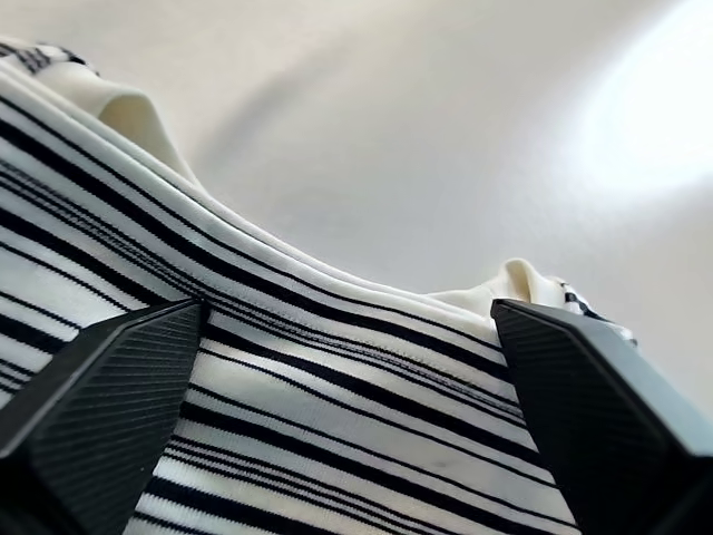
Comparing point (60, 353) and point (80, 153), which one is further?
point (80, 153)

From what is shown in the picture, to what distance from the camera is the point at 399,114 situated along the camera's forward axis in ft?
0.435

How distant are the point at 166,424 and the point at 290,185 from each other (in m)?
0.081

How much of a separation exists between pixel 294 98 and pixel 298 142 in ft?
0.057

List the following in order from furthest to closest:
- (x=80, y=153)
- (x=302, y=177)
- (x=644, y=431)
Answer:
1. (x=302, y=177)
2. (x=80, y=153)
3. (x=644, y=431)

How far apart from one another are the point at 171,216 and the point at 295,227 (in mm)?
38

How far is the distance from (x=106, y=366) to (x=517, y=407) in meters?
0.098

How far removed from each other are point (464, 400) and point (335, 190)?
8.0 centimetres

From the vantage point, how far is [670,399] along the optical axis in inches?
2.05

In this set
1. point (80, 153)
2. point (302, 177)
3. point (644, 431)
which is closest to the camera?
point (644, 431)

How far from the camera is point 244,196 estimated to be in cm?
11.6

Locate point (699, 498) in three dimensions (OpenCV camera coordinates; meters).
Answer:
(0.045, 0.028, 0.043)

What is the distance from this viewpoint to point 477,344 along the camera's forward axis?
3.74 inches

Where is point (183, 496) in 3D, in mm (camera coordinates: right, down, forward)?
(-41, 50, 82)

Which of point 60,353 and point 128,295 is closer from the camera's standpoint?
point 60,353

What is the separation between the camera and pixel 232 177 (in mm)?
116

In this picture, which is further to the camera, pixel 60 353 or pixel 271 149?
pixel 271 149

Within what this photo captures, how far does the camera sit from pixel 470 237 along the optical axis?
12.5 cm

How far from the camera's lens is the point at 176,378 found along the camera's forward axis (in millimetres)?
81

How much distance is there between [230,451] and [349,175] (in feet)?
0.309

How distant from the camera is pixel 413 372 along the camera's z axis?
9.4 cm

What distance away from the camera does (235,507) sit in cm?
8.3

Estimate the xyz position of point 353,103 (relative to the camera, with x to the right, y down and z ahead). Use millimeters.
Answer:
(0, -70, 129)
